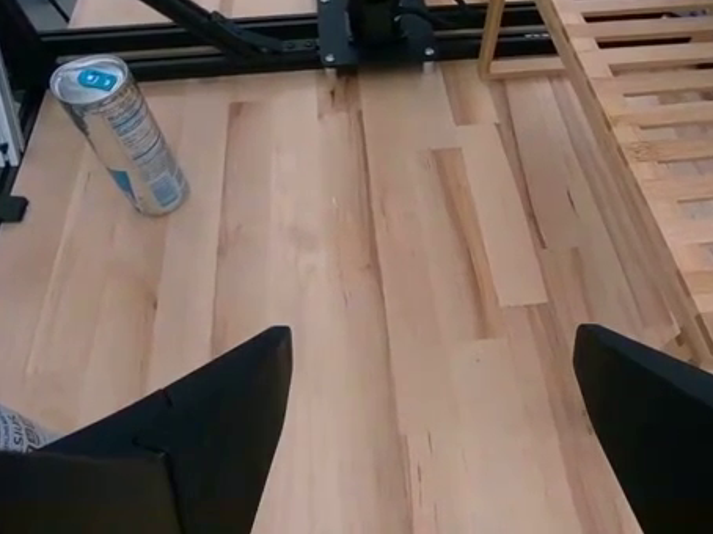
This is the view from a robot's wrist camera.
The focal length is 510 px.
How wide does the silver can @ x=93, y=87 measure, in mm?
About 50 mm.
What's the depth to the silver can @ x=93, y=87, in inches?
About 13.7 in.
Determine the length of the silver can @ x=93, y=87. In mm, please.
About 138 mm.
